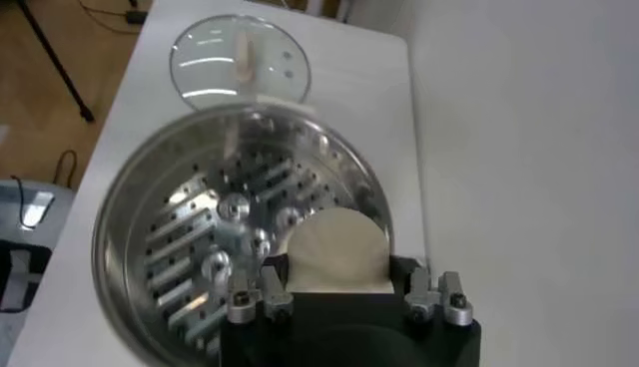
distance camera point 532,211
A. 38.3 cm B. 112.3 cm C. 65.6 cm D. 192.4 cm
A. 38.3 cm
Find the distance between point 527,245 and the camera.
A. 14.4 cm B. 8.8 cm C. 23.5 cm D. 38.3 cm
D. 38.3 cm
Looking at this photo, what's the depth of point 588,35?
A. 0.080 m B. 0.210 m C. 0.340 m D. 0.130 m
C. 0.340 m
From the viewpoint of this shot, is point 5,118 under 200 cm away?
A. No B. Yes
B. Yes
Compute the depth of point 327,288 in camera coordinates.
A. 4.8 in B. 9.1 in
B. 9.1 in
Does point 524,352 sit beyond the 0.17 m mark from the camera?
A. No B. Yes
B. Yes
